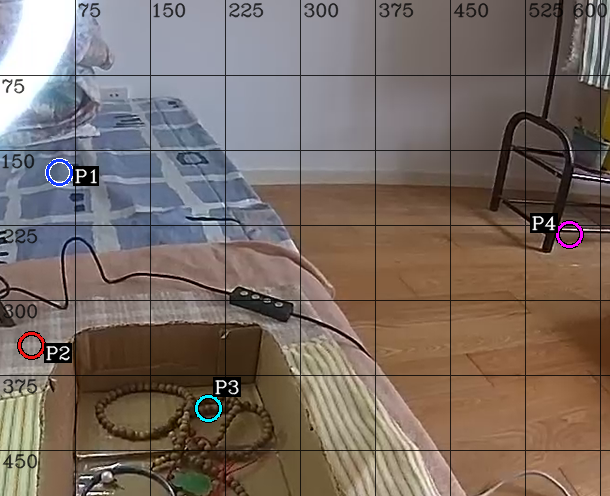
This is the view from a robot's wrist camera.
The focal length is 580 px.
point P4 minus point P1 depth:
94 centimeters
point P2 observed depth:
51 centimeters
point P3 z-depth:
44 centimeters
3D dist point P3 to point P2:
20 centimeters
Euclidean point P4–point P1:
170 centimeters
